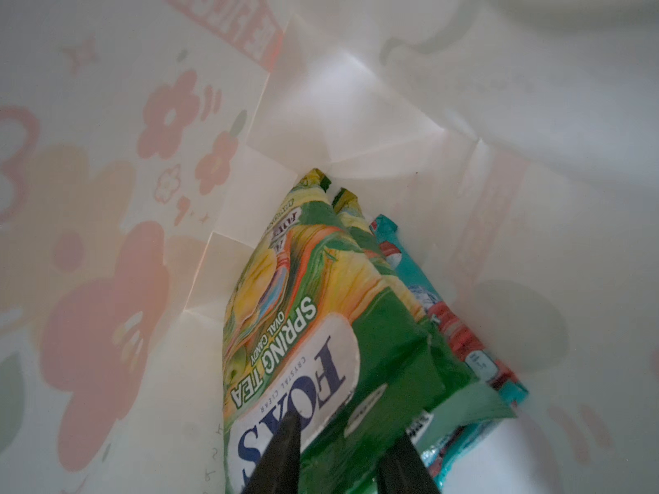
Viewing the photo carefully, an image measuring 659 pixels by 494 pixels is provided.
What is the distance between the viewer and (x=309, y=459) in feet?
0.279

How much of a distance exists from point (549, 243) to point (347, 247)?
0.100 metres

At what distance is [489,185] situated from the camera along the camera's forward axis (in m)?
0.158

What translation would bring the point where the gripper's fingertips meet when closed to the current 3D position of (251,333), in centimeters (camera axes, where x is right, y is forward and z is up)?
(-4.4, 5.9, 1.2)

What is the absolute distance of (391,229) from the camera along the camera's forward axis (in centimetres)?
20.0

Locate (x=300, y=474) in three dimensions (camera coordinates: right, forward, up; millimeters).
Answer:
(-9, 81, -66)

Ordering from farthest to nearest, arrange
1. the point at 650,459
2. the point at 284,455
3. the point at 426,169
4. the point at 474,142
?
the point at 426,169 → the point at 474,142 → the point at 650,459 → the point at 284,455

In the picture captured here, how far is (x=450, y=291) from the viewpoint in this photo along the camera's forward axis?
166 mm

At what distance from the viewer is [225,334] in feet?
0.621

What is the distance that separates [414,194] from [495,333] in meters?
0.095

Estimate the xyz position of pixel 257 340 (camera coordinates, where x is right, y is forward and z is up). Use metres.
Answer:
(-0.037, 0.142, -0.045)

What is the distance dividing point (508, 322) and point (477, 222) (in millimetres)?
54

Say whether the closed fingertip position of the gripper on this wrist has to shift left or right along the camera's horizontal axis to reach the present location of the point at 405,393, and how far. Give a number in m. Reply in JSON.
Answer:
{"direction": "right", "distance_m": 0.019}

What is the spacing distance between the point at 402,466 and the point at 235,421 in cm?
8.9

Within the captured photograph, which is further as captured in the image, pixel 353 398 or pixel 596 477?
pixel 596 477

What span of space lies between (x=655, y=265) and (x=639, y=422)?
5.9 centimetres

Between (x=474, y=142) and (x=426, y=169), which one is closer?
(x=474, y=142)

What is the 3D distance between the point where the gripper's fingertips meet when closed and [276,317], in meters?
0.059

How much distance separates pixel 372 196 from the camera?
0.212 m

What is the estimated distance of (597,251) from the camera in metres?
0.121

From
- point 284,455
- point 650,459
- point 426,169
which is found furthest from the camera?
point 426,169

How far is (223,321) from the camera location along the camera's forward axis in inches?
9.28

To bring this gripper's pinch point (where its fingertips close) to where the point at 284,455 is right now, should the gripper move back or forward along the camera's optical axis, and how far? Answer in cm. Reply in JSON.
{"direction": "back", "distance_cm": 2.2}

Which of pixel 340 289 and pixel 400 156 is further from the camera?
pixel 400 156

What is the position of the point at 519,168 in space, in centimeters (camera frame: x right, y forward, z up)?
(10.2, 14.7, 3.9)

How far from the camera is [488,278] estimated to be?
15.2 cm

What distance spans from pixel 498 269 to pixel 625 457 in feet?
0.282
